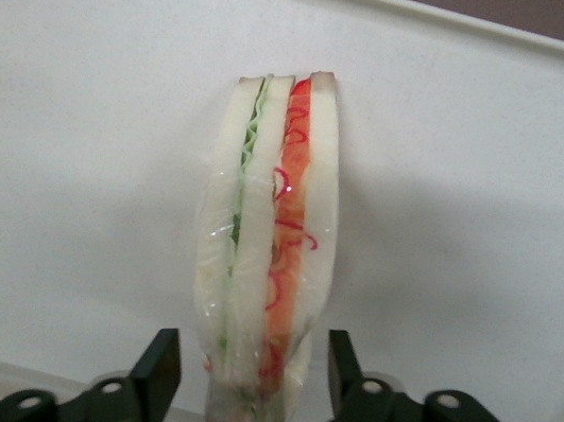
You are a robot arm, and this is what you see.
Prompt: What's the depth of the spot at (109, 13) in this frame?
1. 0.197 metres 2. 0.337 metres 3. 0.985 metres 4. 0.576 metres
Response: 1.

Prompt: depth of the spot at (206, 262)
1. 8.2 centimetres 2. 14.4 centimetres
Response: 2.

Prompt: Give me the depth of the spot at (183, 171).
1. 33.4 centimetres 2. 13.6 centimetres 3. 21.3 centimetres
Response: 3.

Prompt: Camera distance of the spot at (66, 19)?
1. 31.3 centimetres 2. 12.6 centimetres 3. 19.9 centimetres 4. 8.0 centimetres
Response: 3.

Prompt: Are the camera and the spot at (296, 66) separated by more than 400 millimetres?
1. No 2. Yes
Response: 1.

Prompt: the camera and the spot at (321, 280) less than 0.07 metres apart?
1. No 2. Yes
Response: 1.

